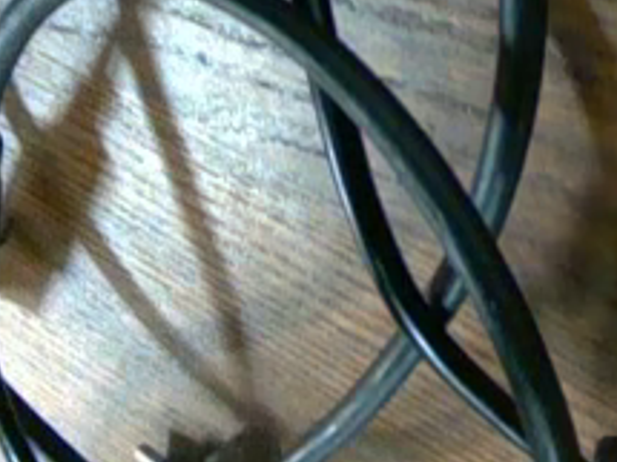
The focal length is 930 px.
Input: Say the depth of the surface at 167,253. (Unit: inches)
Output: 5.4 inches
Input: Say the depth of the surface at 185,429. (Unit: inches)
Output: 6.2 inches
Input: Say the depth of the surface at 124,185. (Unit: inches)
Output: 5.4 inches
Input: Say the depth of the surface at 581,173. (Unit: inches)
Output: 3.6 inches
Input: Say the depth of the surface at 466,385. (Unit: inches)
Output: 4.2 inches
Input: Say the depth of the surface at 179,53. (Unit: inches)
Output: 4.6 inches
